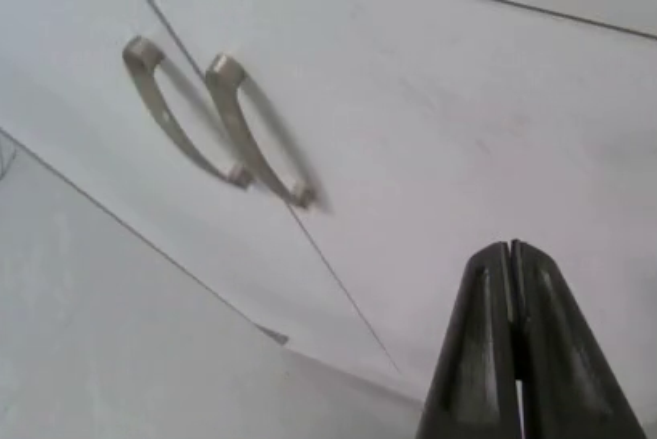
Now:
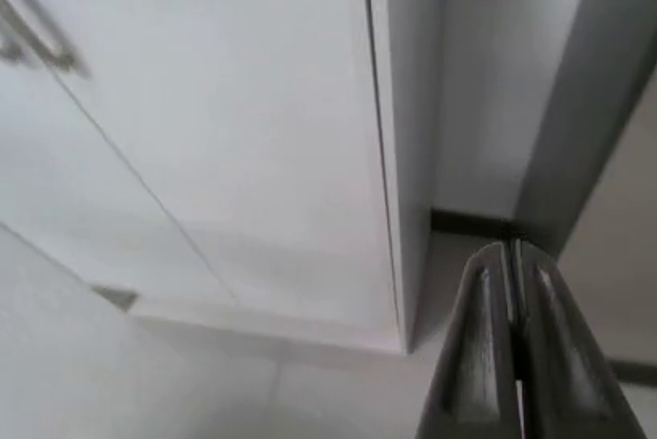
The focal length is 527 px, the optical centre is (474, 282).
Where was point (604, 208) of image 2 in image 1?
out of view
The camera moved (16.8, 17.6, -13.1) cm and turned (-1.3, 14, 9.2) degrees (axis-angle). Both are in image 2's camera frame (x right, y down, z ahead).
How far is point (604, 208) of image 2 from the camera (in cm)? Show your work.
Same point in image 1: out of view, so can't triangulate
Estimated depth ≈ 62.9 cm
